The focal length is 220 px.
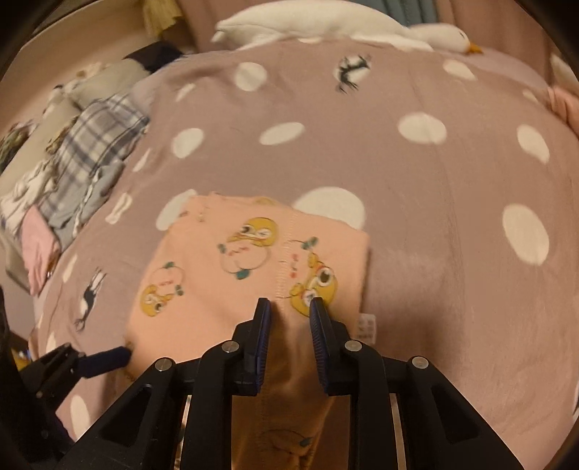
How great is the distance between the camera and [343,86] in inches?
11.68

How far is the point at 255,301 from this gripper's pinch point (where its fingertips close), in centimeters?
2.2

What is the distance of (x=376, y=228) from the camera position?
0.544 feet

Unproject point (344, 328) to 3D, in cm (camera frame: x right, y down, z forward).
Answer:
(2.4, 3.4, 9.0)

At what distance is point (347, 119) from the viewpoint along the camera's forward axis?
27.6 cm

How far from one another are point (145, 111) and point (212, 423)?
0.95 m

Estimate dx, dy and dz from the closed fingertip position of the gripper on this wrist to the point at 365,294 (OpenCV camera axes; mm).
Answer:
(49, -6, 10)

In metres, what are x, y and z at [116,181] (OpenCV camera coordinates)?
(-0.486, -0.189, 0.469)

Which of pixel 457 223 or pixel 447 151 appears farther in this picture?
pixel 447 151

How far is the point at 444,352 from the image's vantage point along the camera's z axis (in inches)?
3.99

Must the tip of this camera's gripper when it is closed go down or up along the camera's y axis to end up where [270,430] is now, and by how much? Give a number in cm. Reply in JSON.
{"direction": "down", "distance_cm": 4.8}

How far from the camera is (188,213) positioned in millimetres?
204

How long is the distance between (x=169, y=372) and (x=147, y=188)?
1.290 ft

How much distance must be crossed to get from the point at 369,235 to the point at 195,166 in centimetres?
29.8

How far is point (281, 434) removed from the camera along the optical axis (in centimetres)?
7.7

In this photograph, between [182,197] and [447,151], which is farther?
[182,197]

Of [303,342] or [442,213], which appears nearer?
[303,342]

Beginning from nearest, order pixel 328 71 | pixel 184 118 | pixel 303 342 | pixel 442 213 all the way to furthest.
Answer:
pixel 303 342 < pixel 442 213 < pixel 328 71 < pixel 184 118

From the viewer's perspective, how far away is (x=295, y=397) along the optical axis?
88mm

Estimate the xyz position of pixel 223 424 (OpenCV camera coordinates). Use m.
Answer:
(-0.018, 0.048, 0.045)

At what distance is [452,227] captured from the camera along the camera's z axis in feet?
0.47

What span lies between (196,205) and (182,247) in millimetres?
49

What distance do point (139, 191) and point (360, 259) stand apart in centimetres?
41.5

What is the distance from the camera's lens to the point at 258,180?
9.84 inches

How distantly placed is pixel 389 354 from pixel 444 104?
1.107 feet

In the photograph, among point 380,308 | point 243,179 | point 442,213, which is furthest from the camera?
point 243,179

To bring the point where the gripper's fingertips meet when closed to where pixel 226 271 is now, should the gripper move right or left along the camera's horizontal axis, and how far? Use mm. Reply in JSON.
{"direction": "left", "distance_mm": 44}
